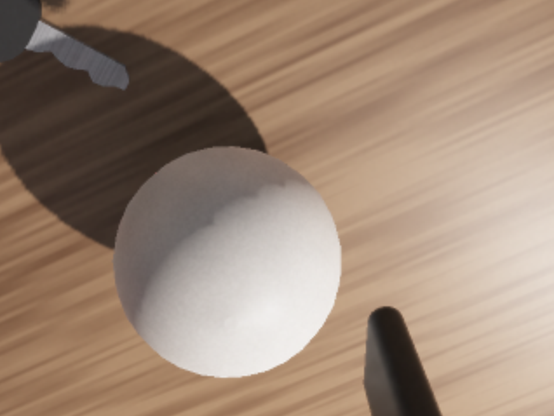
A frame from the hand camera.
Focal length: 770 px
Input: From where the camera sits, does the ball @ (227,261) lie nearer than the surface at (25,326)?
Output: Yes
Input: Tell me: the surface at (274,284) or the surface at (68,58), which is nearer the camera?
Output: The surface at (274,284)
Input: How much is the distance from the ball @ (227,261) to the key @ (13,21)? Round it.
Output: 8 centimeters
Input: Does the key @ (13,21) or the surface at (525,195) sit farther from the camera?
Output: The surface at (525,195)
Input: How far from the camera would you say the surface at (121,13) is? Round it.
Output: 19 centimeters
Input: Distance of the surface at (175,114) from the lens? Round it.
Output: 21 centimeters
